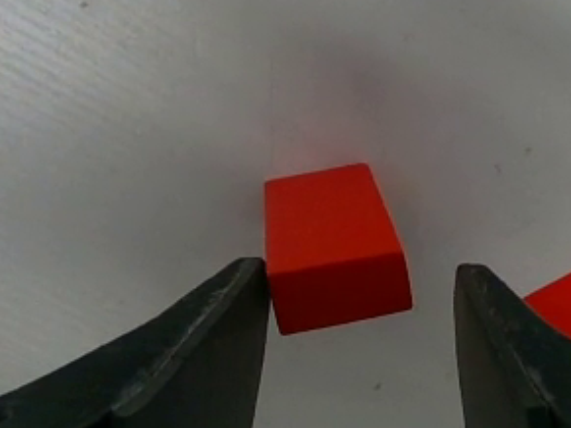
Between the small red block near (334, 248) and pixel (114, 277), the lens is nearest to the small red block near (334, 248).
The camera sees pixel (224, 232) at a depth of 0.186 m.
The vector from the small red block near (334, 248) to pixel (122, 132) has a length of 0.062 m.
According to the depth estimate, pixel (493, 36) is 0.170 m from the camera.
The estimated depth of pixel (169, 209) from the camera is 0.183 m.
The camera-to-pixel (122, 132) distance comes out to 0.176 m.
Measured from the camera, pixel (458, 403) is 0.208 m away.
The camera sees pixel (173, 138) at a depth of 0.177 m.
